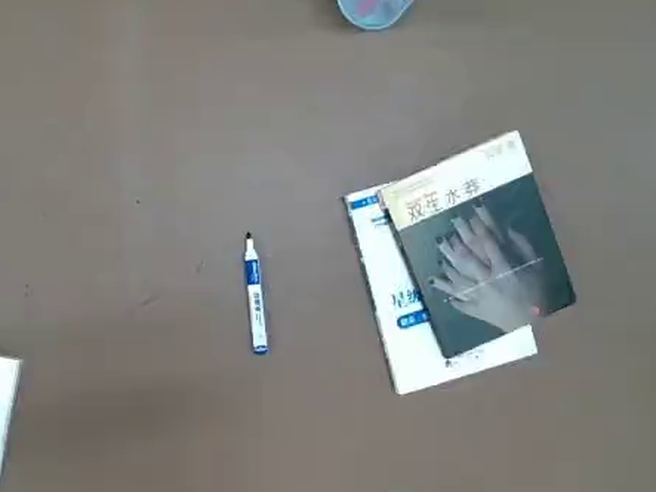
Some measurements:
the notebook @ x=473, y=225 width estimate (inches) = 6.5
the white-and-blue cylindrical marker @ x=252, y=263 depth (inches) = 25.4
